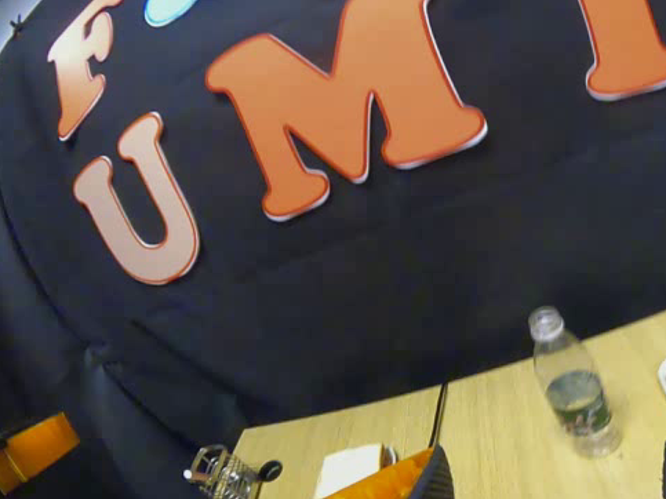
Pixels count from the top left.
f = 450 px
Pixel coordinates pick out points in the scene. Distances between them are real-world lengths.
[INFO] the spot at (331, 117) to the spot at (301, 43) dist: 12.5 cm
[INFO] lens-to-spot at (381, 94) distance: 53.7 cm
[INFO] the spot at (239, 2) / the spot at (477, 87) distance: 37.6 cm
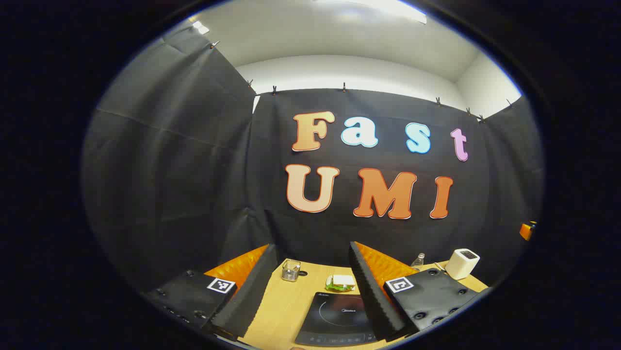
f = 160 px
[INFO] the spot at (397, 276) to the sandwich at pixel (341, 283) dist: 58.5 cm
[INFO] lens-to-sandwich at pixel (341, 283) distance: 47.7 cm
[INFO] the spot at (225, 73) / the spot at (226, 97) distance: 19.0 cm
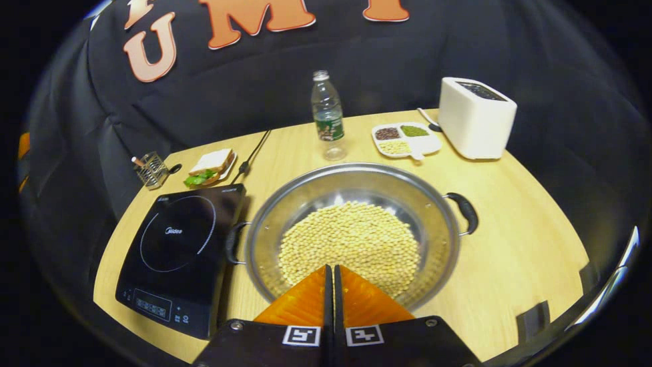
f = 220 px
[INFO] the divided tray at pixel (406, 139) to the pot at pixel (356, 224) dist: 28.7 cm
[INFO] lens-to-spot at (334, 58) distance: 57.3 cm
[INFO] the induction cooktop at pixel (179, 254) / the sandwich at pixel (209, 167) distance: 26.8 cm
